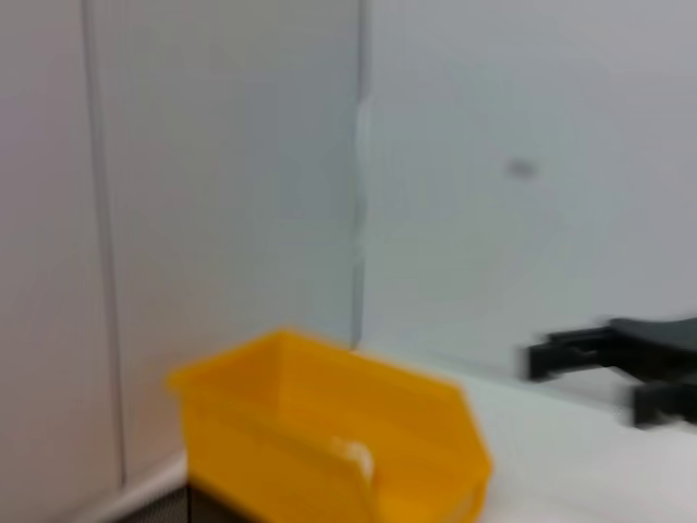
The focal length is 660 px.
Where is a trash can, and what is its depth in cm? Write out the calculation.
Location: (395, 430)
Opposite edges: (183, 427), (476, 427)
Apparent size = 476 - 183 = 293 px
True size ~ 22.8 cm
Depth = focal length * true size / apparent size = 660 * 22.8 / 293 = 51.4 cm
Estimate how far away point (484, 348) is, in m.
0.838
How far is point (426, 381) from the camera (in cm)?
53.5
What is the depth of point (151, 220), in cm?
55.0
